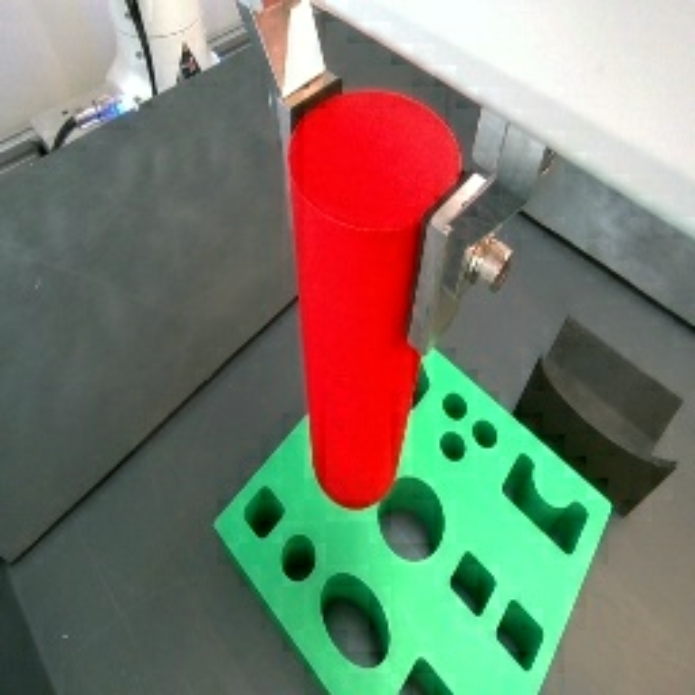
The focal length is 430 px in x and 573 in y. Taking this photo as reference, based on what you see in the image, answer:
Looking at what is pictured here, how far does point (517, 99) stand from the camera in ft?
0.234

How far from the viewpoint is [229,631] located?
33.9 cm

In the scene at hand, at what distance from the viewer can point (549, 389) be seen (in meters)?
0.384

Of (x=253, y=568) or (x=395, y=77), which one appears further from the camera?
(x=395, y=77)

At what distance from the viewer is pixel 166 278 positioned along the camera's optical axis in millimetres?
419

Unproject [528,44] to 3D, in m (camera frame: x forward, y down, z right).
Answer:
(0.067, -0.036, 0.030)

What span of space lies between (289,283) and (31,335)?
0.253 meters

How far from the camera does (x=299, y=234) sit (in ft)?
0.434

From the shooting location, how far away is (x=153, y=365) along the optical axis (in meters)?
0.415

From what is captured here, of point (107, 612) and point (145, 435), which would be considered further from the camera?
point (145, 435)

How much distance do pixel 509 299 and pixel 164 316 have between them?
39.3cm

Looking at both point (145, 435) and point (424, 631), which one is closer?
point (424, 631)

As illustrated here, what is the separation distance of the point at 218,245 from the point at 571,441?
37.8 centimetres

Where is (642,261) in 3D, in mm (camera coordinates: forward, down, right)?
(548, -86, 394)

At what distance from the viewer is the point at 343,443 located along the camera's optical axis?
191 mm

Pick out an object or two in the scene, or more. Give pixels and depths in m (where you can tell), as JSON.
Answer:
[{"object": "block", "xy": [408, 557]}, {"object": "peg", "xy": [365, 286], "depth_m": 0.127}]

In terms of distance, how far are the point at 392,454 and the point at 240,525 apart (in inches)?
6.67

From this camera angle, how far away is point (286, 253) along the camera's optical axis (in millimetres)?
497
